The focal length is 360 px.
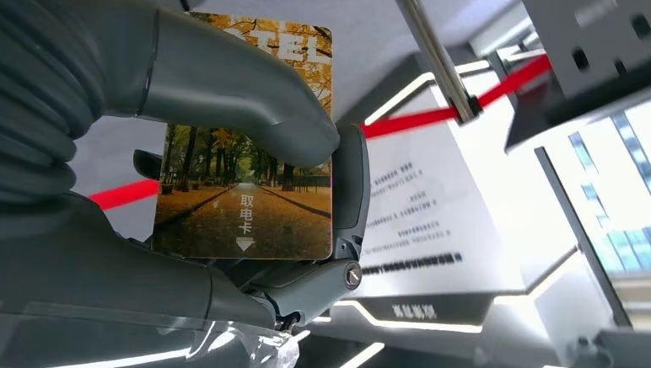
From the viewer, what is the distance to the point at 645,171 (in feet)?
9.65

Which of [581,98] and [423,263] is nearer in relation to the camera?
[581,98]

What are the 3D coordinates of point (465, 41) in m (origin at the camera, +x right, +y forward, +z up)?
(1.292, 3.367, 1.312)

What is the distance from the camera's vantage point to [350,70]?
2810 mm

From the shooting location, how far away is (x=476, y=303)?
312.0 centimetres

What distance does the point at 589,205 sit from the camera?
3321 mm

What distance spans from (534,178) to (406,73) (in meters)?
1.51

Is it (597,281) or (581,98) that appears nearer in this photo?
(581,98)

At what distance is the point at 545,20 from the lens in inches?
30.49

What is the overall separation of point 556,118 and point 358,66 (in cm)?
220.9

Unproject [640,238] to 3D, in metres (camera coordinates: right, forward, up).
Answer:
(2.683, 3.063, -0.468)

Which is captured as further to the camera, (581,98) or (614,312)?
(614,312)

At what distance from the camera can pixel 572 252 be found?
3.24 m

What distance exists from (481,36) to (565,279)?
2294 mm

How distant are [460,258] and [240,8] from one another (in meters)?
2.61

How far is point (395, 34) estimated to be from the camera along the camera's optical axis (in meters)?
2.56

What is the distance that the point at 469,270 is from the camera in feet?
10.21
